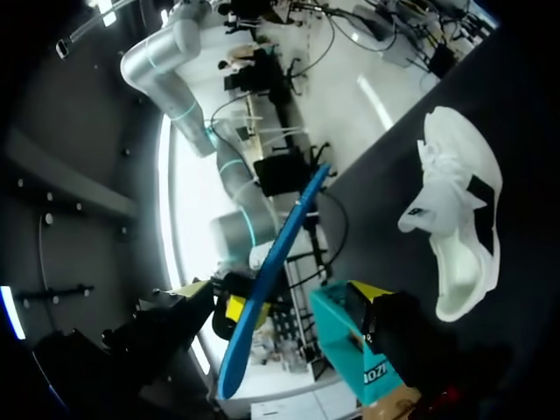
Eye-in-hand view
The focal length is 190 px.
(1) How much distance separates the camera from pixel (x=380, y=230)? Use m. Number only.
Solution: 0.43
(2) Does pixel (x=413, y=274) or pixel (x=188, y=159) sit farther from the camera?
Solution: pixel (x=188, y=159)
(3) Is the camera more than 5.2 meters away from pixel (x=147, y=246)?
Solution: No.
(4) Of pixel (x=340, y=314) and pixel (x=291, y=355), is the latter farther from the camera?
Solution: Yes.
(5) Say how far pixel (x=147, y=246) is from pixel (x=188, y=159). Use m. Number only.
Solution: 1.76
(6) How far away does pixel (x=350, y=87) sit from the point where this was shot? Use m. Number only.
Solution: 1.31
